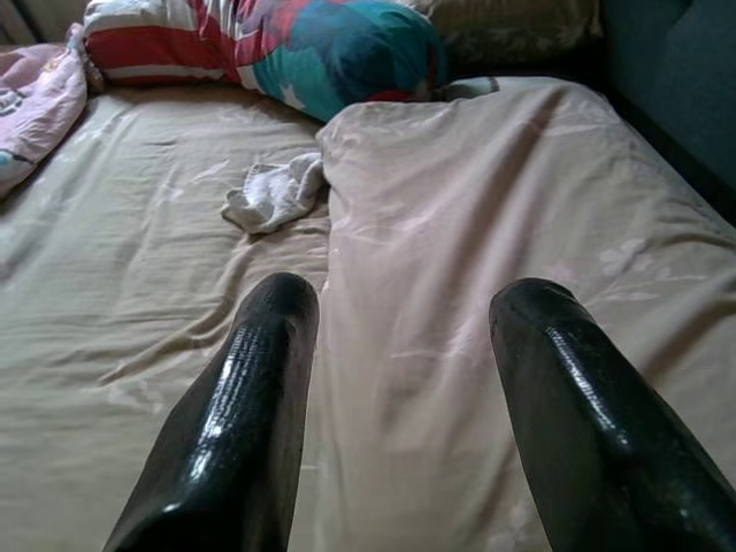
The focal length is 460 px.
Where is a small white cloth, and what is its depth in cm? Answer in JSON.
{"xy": [277, 194], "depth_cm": 68.1}
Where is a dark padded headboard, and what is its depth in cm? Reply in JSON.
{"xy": [671, 48], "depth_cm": 67.2}
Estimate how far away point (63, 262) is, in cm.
63.6
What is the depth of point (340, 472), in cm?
30.0
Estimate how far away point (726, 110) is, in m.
0.580
